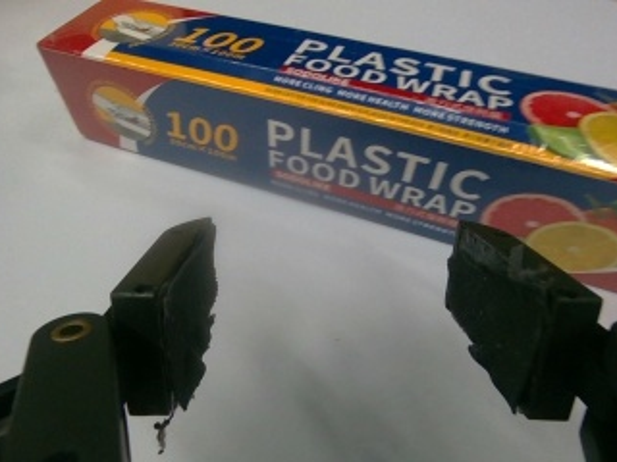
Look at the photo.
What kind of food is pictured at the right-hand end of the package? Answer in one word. Fruit
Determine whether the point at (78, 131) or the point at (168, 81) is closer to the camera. The point at (168, 81).
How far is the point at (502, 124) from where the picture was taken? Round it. Approx. 15 centimeters.
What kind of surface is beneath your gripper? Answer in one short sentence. It's a plain, smooth white surface.
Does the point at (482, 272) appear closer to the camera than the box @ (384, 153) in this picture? Yes.
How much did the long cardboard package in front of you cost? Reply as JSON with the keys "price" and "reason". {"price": null, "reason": "The photo doesn't show what it cost, so I can't tell."}
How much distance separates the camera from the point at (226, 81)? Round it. Approx. 16 centimeters.
